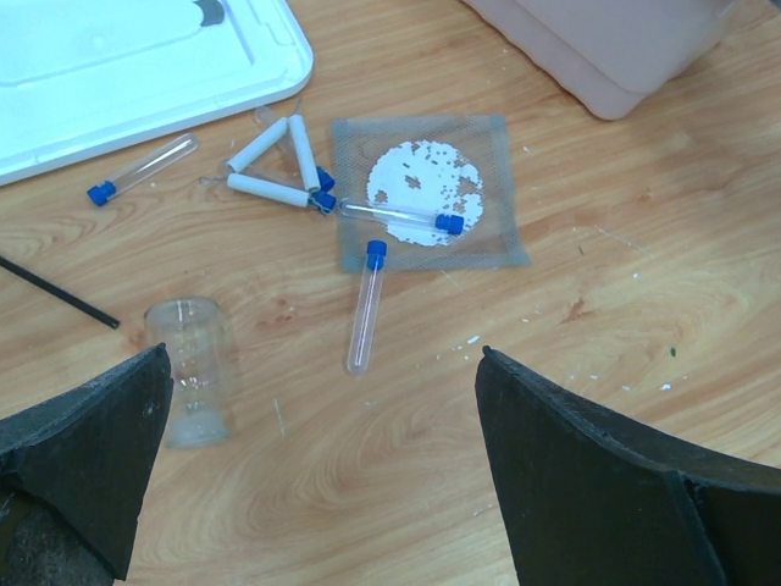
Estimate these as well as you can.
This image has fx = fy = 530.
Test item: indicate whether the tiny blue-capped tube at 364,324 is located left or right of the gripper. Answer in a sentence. With the gripper as reference, the tiny blue-capped tube at 364,324 sits to the right.
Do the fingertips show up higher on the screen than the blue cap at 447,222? No.
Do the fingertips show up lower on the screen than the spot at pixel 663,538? No.
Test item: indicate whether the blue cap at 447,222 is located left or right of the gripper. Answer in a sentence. With the gripper as reference, the blue cap at 447,222 sits to the right.
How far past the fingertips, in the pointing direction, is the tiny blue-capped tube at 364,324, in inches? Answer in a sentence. Along the gripper's pointing direction, the tiny blue-capped tube at 364,324 lies ahead of the fingertips by 4.5in.
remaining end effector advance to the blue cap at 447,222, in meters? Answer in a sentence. In the gripper's forward direction, the gap from the tips to the blue cap at 447,222 measures 0.183m.
